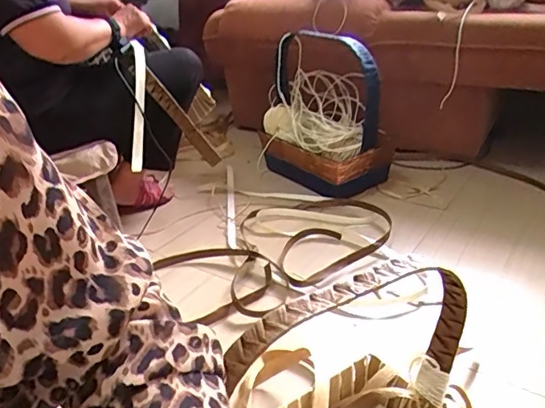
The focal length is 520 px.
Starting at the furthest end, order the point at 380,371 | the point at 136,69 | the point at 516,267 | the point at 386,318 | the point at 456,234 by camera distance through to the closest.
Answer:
the point at 456,234, the point at 516,267, the point at 136,69, the point at 386,318, the point at 380,371

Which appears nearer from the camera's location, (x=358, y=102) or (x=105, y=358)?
(x=105, y=358)

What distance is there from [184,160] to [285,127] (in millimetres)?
406

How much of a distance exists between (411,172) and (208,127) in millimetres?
897

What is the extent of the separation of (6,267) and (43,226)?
0.075 feet

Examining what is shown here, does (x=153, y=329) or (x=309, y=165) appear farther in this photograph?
(x=309, y=165)

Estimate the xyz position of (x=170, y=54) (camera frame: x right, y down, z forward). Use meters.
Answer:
(-0.293, -0.428, 1.480)

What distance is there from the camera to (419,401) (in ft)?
2.459

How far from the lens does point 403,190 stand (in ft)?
5.570

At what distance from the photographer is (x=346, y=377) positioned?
816 mm

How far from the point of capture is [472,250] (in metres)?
1.482

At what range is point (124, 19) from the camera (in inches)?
53.11

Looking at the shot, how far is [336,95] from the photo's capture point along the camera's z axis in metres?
1.846

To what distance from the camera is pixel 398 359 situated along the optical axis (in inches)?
42.68

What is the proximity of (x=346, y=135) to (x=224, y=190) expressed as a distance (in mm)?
443

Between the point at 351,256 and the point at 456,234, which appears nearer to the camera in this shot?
the point at 351,256

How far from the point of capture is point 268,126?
1799 mm

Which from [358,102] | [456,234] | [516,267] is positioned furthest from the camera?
[358,102]

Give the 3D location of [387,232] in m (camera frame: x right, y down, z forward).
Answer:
(0.314, 0.078, 1.422)

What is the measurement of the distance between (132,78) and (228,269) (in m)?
0.536

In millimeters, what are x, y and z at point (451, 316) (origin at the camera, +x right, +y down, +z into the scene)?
(237, 148, 686)

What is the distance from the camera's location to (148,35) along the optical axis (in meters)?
1.489

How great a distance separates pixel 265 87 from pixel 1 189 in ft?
5.440
